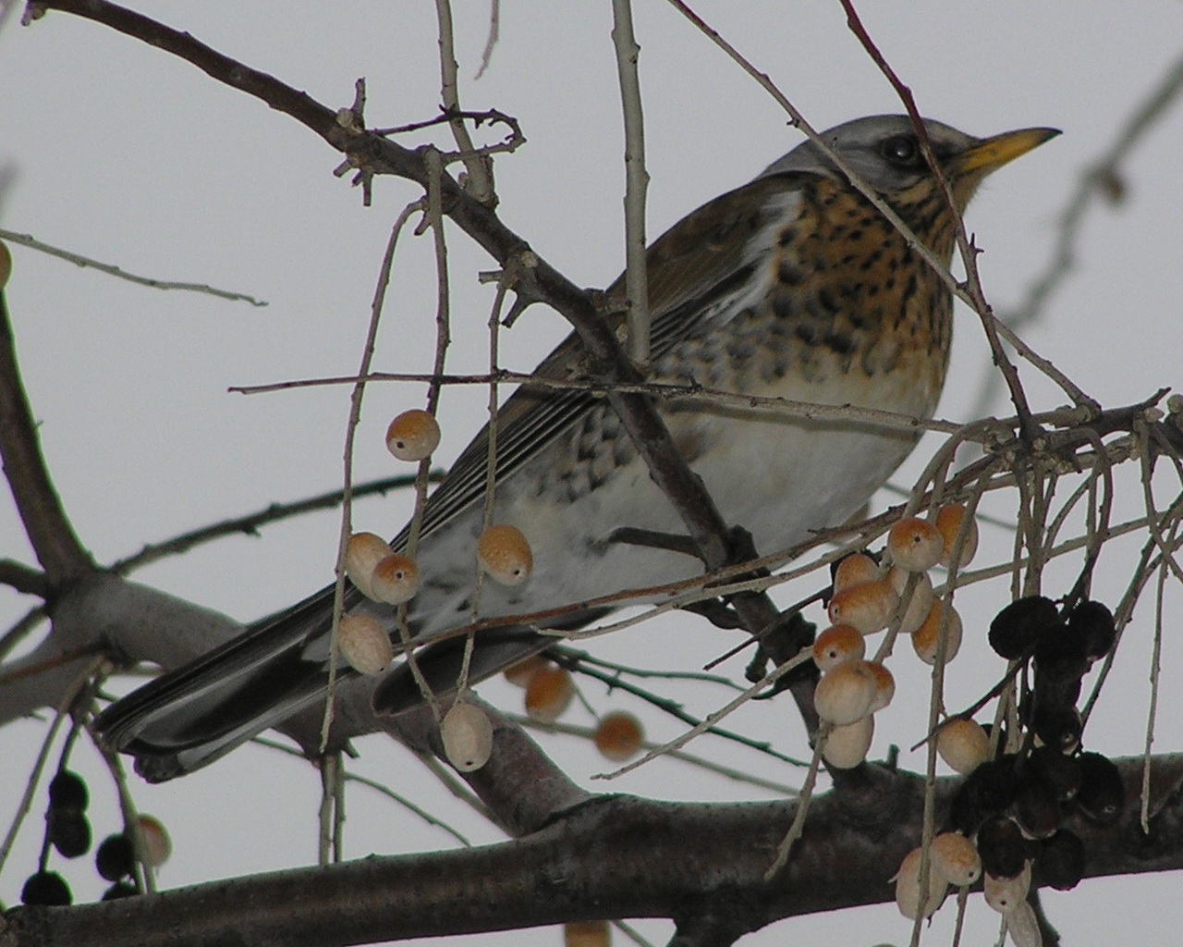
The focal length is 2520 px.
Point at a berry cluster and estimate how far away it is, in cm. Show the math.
Position in the image: (79, 844)
Edges: (46, 842), (168, 853)
Span in the image = √((168 − 46)² + (853 − 842)²) = 122 px
True span ≈ 2.9 cm
Distance = focal length × true span ÷ span in the image = 2520 × 2.9 ÷ 122 = 59.9 cm
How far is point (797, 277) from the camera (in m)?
0.671
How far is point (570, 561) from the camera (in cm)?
67.5
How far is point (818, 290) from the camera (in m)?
0.670
